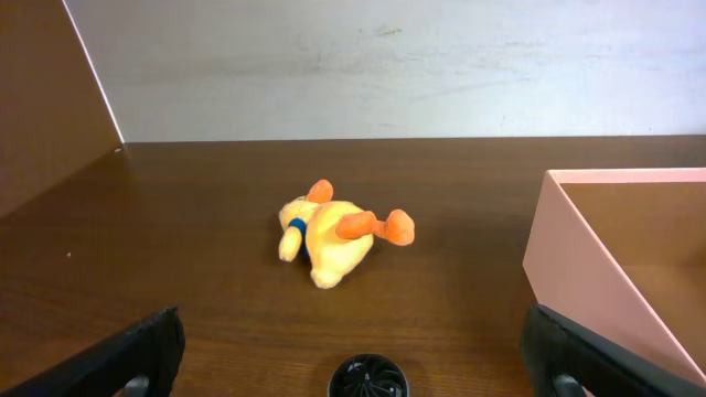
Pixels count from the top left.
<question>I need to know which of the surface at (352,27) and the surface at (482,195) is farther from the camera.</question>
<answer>the surface at (352,27)</answer>
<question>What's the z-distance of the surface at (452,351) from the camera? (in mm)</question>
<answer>269 millimeters</answer>
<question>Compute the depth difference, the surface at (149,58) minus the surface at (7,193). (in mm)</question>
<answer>105 millimeters</answer>
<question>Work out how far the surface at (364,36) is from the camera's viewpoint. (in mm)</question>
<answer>535 millimeters</answer>
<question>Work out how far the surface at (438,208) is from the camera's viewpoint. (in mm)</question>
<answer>429 millimeters</answer>
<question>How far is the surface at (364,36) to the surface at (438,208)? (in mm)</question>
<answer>289 millimeters</answer>
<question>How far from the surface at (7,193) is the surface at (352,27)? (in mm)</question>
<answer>539 millimeters</answer>
